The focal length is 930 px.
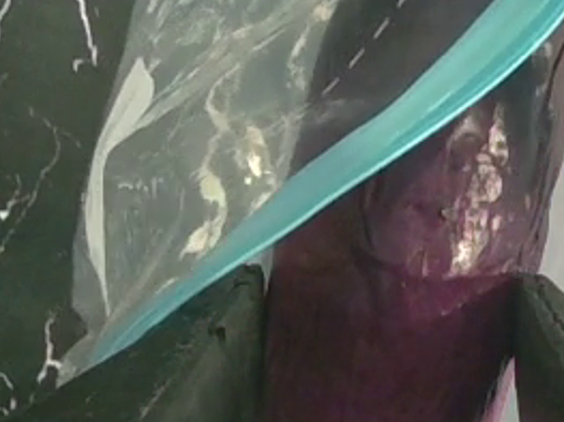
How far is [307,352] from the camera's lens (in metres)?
0.137

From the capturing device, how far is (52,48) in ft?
1.135

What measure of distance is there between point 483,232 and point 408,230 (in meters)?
0.011

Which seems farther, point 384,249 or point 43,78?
point 43,78

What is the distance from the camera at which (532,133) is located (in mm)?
138

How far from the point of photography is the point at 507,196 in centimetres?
13.5

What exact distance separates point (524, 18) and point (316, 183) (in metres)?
0.039

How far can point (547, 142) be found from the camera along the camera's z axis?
141mm

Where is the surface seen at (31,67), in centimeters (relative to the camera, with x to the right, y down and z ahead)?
(-8.7, -5.1, 34.1)

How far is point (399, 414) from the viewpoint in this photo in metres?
0.134

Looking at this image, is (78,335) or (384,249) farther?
(78,335)

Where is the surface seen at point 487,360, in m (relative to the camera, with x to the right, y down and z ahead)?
(0.031, 0.023, 0.138)

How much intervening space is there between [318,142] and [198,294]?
0.029 metres

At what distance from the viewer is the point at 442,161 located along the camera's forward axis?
0.132 m

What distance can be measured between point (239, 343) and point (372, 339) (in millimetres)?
19

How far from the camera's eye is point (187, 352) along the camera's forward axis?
0.109 meters

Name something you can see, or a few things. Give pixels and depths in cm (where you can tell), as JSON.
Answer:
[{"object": "clear zip-top bag", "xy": [226, 56]}, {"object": "light-blue zipper", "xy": [451, 91], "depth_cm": 13.1}, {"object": "purple eggplant", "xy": [419, 243], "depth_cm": 13.2}]
